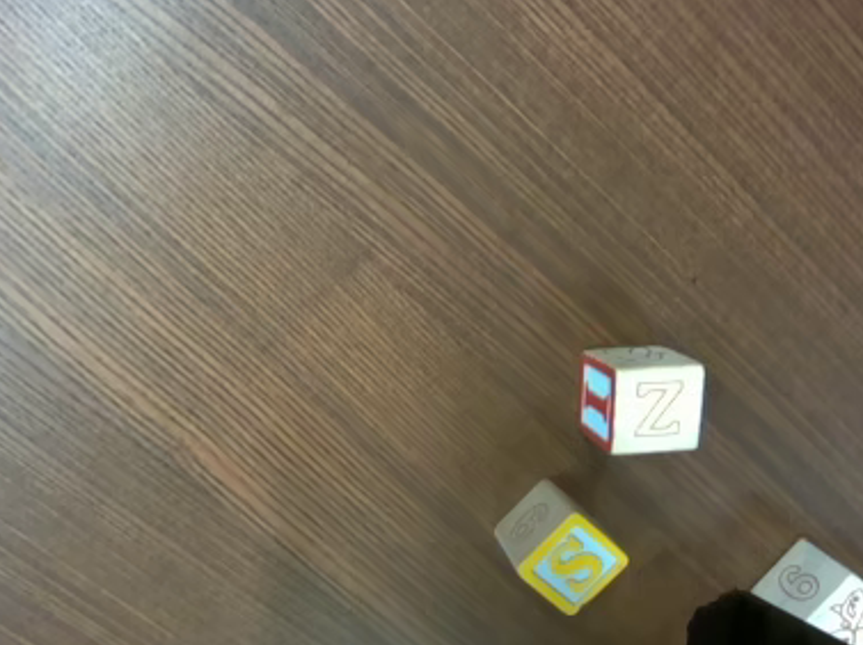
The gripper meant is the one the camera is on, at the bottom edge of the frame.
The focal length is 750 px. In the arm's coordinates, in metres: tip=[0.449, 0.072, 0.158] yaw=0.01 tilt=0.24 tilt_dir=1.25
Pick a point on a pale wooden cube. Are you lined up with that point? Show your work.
Pale wooden cube: pixel (642, 392)
Spot straight below the gripper: (309, 356)
Offset right in the image ≈ 0.107 m
Offset up in the image ≈ -0.005 m
Image right, in the arm's axes = (cos(yaw), sin(yaw)) = (cos(0.01), sin(0.01)) = (1.000, 0.010)
Image up, in the arm's axes = (-sin(yaw), cos(yaw)) = (-0.010, 1.000)
Move = offset right · image right + offset up · image up = 0.107 · (1.000, 0.010) + (-0.005) · (-0.010, 1.000) = (0.107, -0.004) m
Target = tip + move = (0.449, 0.072) + (0.107, -0.004) = (0.556, 0.068) m
Length of the move = √(0.107² + (-0.004)²) = 0.107 m
Lined up (within 0.02 m)? 0.107 ≥ 0.02, so no
